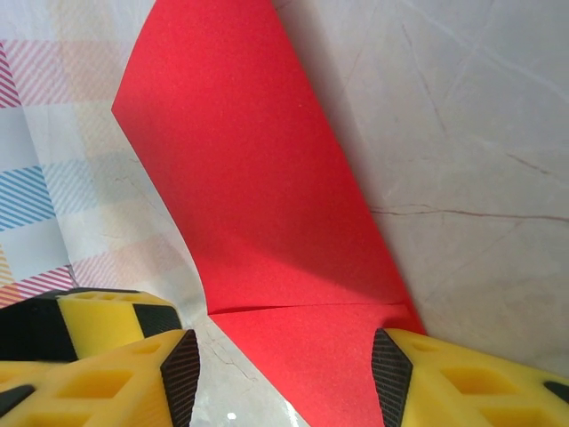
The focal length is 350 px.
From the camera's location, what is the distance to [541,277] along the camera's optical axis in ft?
0.20

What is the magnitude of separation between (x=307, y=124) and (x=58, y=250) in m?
0.62

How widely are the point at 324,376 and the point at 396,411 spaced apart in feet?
0.14

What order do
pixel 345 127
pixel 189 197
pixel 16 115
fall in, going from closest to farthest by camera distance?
1. pixel 345 127
2. pixel 189 197
3. pixel 16 115

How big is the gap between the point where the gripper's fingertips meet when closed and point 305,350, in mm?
30

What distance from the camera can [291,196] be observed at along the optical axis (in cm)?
10.1

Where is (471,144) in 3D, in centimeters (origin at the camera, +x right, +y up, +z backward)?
(3.5, 1.3, -6.4)

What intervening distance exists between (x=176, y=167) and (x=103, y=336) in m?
0.09

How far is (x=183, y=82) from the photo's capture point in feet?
0.41

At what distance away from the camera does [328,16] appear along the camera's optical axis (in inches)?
3.10

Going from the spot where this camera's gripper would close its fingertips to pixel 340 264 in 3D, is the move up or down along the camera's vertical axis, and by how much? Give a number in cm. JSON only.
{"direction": "up", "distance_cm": 2.2}

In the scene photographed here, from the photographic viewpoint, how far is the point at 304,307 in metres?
0.11

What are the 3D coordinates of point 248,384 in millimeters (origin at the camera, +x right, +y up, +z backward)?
(-16, -83, -171)

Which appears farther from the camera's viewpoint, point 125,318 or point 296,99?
point 125,318

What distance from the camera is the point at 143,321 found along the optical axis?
17.0 cm

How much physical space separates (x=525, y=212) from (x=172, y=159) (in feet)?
0.42

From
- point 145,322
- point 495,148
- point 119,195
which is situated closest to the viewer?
point 495,148

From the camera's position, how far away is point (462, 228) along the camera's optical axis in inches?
2.75

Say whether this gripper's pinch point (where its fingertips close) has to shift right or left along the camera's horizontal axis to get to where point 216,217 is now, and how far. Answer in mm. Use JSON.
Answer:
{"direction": "left", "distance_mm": 27}

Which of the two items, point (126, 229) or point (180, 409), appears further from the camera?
point (126, 229)

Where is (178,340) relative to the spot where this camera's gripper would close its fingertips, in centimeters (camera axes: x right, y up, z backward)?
(-2.5, 0.6, 1.2)

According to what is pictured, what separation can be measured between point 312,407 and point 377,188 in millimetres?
90

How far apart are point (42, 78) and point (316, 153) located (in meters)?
0.35

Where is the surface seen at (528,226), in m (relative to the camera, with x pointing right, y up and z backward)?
(0.044, -0.002, -0.061)

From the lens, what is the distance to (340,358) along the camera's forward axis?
10.8 cm

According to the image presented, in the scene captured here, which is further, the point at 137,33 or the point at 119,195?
the point at 119,195

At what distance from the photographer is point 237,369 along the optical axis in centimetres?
17.5
